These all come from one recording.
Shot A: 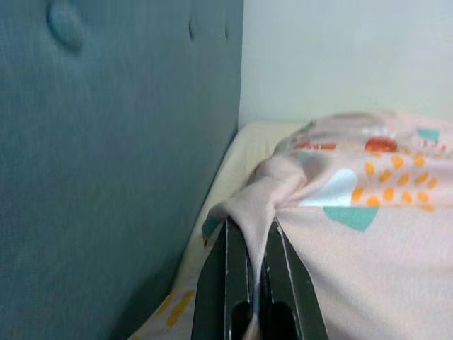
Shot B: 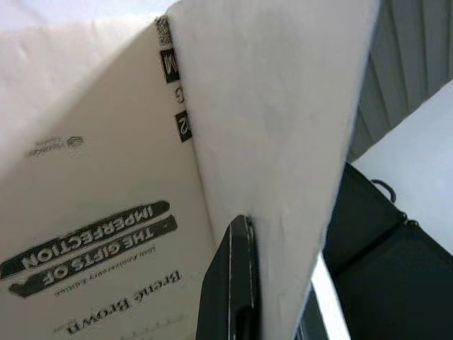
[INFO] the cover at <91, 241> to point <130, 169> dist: 1.6 in
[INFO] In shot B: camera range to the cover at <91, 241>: 5.4 in
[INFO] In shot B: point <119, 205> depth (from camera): 5.5 in
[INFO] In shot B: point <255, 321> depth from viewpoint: 2.7 in
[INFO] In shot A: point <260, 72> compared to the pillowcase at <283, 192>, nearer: the pillowcase at <283, 192>
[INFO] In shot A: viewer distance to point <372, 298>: 3.9 in
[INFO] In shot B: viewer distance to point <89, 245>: 5.4 in
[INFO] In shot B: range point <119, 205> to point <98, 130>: 1.5 in
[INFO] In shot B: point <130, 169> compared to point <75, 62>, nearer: point <75, 62>
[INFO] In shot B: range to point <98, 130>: 4.7 in
